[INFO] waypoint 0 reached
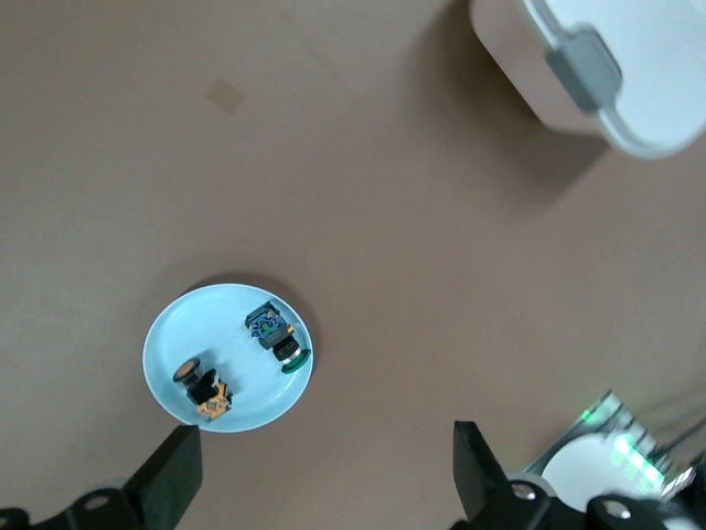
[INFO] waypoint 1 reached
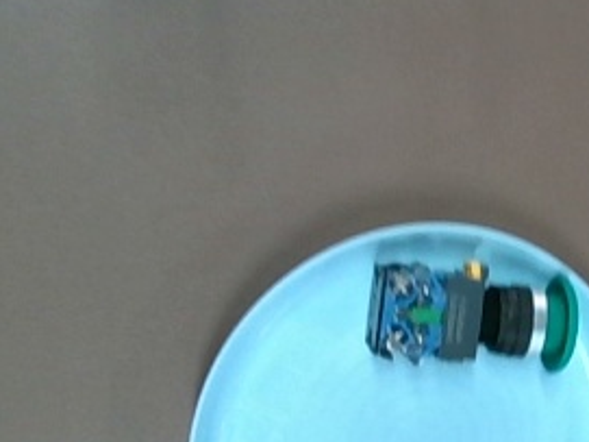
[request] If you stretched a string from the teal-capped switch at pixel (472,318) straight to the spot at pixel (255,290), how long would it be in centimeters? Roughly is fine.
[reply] That's roughly 8 cm.
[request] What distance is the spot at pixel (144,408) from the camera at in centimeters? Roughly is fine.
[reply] The spot at pixel (144,408) sits about 33 cm away.
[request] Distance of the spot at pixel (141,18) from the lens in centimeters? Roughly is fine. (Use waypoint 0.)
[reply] About 39 cm from the camera.
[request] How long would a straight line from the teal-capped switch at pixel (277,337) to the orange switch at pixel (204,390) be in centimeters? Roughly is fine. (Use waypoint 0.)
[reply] It's about 10 cm.
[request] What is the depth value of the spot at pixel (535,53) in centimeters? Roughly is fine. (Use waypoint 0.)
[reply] Roughly 34 cm from the viewpoint.
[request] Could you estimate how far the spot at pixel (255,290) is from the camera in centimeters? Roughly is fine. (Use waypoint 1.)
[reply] 33 cm, roughly.
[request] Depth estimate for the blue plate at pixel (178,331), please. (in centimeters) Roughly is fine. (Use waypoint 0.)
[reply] 47 cm or so.
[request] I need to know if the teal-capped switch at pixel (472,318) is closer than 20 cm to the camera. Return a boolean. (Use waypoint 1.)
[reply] False
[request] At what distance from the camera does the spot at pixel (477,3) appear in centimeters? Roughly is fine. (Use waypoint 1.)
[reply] 33 cm or so.
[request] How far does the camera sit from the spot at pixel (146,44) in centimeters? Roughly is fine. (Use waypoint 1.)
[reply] It's about 32 cm away.
